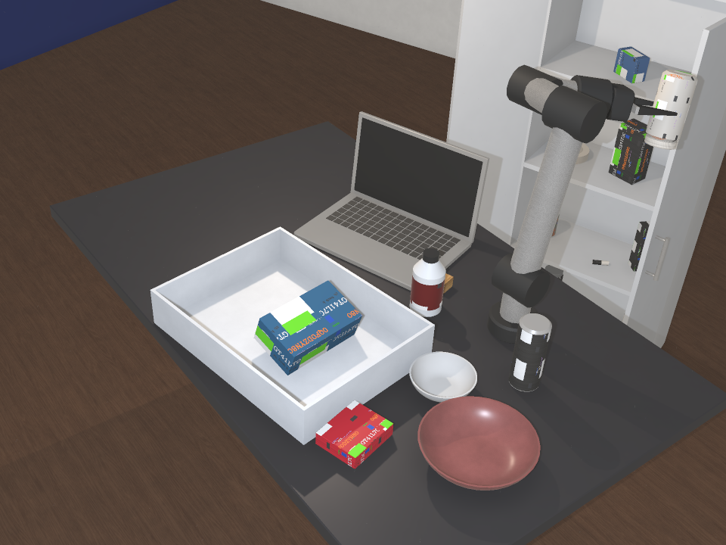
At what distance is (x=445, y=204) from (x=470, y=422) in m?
0.56

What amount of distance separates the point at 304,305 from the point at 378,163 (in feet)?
1.56

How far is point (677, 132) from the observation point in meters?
1.68

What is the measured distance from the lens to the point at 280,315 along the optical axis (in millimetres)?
1546

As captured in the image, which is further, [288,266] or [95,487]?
[95,487]

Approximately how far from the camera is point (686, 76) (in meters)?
1.64

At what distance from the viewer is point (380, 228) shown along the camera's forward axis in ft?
6.21

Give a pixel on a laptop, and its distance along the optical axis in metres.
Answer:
(401,202), 1.932 metres

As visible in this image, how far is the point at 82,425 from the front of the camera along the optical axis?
2.65 m

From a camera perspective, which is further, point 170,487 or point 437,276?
point 170,487

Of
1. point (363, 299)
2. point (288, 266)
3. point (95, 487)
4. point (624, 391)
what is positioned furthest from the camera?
point (95, 487)

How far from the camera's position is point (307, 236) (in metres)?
1.86

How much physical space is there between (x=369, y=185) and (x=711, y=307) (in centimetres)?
178.4

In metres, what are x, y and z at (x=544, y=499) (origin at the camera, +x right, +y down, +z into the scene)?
(0.269, 0.338, 1.355)

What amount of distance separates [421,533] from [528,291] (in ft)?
1.55

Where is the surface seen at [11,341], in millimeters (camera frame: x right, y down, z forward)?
(-1129, 220, 2930)

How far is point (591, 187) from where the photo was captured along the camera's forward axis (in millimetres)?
2652

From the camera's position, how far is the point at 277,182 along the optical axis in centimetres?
204.8

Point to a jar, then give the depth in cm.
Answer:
[673,101], 165.7 cm
